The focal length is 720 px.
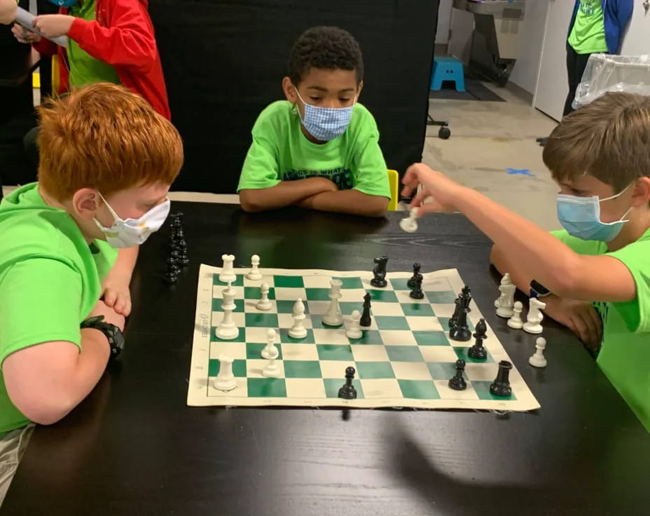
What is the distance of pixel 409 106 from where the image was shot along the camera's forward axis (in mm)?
3830

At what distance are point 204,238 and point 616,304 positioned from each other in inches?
38.0

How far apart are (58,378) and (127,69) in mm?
2050

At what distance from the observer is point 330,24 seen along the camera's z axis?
358 centimetres

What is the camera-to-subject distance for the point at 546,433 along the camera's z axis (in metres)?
1.11

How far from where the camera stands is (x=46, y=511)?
2.88ft

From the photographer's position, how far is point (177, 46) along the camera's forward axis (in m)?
3.61

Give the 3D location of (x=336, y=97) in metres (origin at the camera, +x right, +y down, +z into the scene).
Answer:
(0.03, -0.48, 2.14)

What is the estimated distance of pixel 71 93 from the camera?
1266mm

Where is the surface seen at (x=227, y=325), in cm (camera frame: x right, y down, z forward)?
(-18, 13, 134)

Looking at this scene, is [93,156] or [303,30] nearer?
[93,156]

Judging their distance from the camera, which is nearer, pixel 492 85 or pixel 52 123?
pixel 52 123

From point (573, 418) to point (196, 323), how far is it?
0.69 meters

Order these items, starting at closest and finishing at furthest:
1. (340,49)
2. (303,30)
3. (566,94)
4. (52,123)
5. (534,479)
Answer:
1. (534,479)
2. (52,123)
3. (340,49)
4. (303,30)
5. (566,94)

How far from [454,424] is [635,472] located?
0.87 feet

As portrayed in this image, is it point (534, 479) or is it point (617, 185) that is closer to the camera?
point (534, 479)

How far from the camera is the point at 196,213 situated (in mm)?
1954

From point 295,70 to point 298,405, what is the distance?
136cm

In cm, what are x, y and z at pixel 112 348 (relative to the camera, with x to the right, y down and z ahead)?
(-36, 15, 121)

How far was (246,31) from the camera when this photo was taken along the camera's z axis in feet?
11.8

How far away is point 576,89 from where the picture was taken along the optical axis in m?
5.16

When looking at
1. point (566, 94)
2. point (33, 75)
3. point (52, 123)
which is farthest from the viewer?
point (566, 94)

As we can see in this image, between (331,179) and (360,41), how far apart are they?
5.34 ft
